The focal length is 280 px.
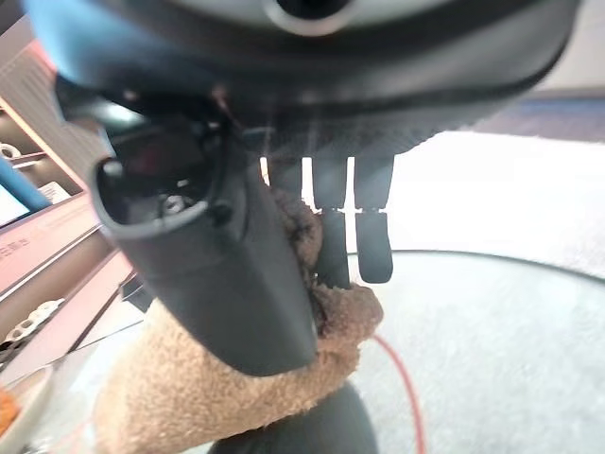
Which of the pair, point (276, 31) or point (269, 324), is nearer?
point (276, 31)

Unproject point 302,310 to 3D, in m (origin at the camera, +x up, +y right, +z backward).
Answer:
(-0.022, 0.001, -0.085)

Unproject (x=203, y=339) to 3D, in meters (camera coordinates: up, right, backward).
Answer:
(-0.027, -0.026, -0.076)

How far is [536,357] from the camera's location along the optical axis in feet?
1.282

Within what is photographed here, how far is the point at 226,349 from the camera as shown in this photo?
80mm

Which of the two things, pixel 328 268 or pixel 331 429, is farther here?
pixel 331 429

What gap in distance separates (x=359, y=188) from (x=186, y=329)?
2.97 inches

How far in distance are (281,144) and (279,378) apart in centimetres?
10.0

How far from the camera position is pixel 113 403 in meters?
0.128

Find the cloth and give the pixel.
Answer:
(190, 379)

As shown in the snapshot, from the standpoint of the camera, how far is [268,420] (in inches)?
5.27

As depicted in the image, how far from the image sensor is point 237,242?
0.199 feet

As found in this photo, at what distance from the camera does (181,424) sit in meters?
0.120

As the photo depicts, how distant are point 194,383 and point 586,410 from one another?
44.5cm

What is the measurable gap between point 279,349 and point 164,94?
0.069 metres

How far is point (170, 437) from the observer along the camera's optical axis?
0.123 metres

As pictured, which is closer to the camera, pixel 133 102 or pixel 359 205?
pixel 133 102

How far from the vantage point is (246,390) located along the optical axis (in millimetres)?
119
